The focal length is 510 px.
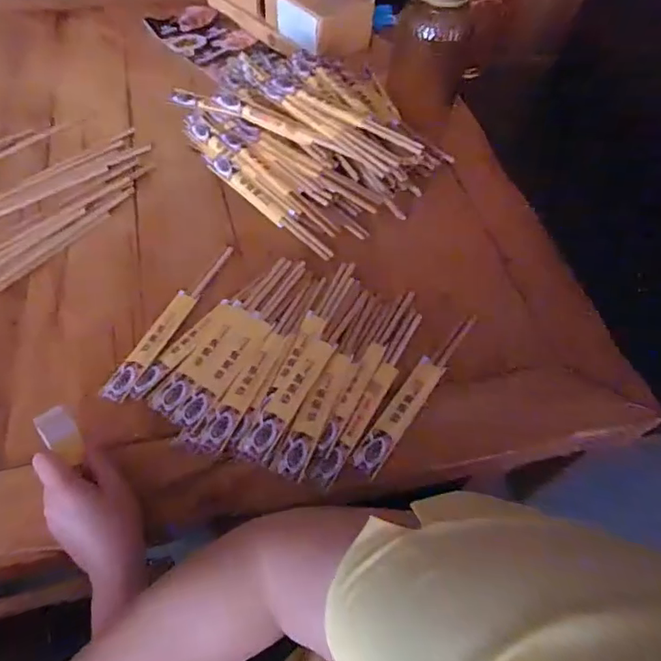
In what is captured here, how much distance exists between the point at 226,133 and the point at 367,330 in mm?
382

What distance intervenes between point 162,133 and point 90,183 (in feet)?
0.491

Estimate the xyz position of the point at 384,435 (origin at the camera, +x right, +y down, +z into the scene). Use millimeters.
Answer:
(56, 110, 536)

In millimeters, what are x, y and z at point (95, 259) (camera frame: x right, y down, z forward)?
(-299, -91, 651)

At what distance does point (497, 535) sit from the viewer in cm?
23.4

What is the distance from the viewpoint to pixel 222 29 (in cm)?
101.8

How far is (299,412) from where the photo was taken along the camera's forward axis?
0.532m

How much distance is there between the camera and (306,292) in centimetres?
62.8

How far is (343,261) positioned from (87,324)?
32.1 cm

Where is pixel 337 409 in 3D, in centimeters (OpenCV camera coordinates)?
(0.8, 8.4, 54.4)

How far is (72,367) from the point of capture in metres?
0.566

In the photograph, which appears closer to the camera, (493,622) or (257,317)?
(493,622)

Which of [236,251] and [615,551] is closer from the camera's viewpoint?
[615,551]

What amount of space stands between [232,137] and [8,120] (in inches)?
14.49

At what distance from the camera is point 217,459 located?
1.631 feet

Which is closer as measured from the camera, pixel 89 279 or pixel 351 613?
pixel 351 613

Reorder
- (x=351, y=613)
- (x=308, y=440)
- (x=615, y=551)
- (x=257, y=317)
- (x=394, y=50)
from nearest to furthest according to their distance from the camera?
(x=615, y=551)
(x=351, y=613)
(x=308, y=440)
(x=257, y=317)
(x=394, y=50)

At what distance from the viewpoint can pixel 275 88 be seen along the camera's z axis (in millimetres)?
755

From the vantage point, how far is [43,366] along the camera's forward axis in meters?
0.566

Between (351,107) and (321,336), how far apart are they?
0.357 m

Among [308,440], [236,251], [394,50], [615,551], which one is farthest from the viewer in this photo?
[394,50]

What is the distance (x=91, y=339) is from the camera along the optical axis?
0.587 metres

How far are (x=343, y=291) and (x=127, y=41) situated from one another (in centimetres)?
72.5
